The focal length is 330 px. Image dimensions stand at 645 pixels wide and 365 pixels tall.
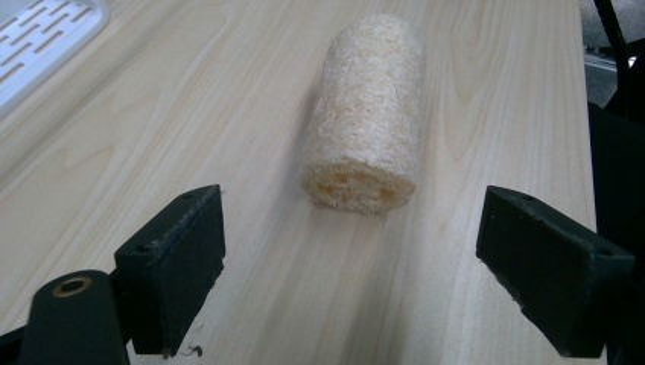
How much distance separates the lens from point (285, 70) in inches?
7.77

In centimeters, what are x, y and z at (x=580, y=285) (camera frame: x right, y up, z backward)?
(5.1, -2.0, -6.4)

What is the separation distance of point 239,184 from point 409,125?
0.08 metres

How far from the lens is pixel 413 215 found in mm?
154

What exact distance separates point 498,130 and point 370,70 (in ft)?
0.30

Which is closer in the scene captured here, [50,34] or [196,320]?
[196,320]

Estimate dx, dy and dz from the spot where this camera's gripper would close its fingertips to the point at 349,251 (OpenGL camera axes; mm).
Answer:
(2, -24, -32)

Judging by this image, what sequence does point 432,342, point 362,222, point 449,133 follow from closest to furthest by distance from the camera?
point 432,342 < point 362,222 < point 449,133

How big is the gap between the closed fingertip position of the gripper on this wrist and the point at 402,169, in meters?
0.02

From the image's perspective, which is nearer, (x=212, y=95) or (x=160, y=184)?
(x=160, y=184)

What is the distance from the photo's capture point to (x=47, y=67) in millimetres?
189

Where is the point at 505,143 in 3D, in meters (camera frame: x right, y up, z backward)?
(0.099, 0.020, -0.176)

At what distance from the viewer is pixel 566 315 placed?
0.07 m

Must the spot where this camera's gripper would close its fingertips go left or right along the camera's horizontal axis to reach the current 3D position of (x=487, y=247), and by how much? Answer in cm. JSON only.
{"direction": "right", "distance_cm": 3.5}

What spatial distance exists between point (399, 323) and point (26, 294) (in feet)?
0.49

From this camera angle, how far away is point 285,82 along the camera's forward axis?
193 mm

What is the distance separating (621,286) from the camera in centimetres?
6.1

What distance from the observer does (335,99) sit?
0.423 feet

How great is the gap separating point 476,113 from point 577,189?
0.06m

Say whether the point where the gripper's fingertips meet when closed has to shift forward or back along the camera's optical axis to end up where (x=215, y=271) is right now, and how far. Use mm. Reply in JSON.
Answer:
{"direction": "back", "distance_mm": 26}

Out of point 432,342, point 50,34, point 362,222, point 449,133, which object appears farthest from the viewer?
point 50,34

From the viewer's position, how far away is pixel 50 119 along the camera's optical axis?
0.17 metres

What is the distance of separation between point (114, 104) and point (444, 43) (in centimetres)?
20.3

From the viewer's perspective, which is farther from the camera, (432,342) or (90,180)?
(90,180)

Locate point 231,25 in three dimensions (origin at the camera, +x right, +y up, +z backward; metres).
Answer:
(-0.059, 0.104, -0.217)

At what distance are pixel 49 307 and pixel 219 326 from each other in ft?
0.27

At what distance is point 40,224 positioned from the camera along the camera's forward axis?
0.480 ft
